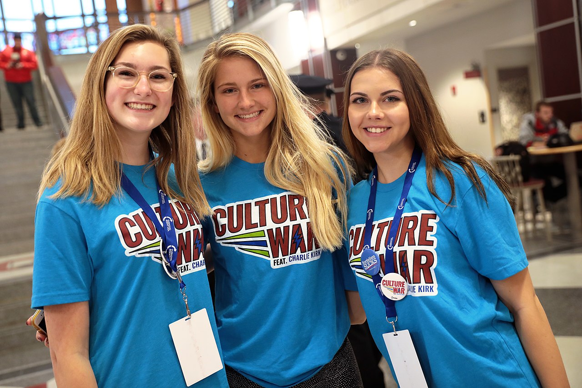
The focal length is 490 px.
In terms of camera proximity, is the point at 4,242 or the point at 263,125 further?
the point at 4,242

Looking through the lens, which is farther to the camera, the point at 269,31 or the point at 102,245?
the point at 269,31

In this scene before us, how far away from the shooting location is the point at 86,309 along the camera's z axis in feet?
4.00

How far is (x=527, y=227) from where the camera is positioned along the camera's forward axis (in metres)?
6.68

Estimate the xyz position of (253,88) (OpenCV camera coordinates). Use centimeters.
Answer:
(-13, -36, 164)

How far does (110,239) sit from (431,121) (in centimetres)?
95

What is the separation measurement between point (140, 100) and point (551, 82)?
7.15 meters

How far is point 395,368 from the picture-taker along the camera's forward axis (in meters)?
1.38

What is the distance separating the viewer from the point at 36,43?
838 cm

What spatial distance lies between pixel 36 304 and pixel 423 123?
44.4 inches

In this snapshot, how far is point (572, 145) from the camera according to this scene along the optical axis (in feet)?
19.3

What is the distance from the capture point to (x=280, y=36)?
10.9 m

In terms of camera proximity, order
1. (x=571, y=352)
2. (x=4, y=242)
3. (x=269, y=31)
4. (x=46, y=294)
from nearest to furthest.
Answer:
(x=46, y=294) → (x=571, y=352) → (x=4, y=242) → (x=269, y=31)

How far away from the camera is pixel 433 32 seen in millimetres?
11023

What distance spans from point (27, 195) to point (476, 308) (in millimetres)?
5969

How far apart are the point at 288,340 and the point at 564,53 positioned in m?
6.92

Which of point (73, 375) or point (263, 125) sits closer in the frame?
point (73, 375)

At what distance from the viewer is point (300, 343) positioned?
1492mm

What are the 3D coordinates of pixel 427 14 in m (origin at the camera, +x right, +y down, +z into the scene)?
(2.41, -3.18, 8.59)

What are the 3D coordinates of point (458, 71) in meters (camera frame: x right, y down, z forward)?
(3.78, -2.78, 11.00)

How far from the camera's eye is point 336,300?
1602mm

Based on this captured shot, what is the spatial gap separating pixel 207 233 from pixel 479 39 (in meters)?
10.1

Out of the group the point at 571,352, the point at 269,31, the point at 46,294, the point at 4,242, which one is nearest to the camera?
the point at 46,294
